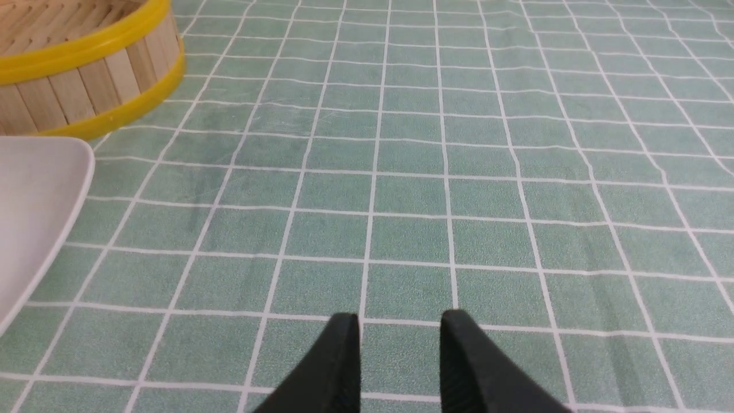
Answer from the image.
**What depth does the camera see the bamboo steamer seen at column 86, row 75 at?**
About 35.3 centimeters

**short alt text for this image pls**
Gripper over a green grid-patterned surface

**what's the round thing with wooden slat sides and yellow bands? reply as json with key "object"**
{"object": "basket or steamer"}

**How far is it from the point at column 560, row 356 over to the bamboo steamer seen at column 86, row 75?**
About 34.3 centimeters

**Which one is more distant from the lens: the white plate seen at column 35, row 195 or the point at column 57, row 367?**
The white plate seen at column 35, row 195

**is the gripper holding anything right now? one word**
No

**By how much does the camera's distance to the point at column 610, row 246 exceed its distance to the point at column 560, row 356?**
About 5.5 centimeters

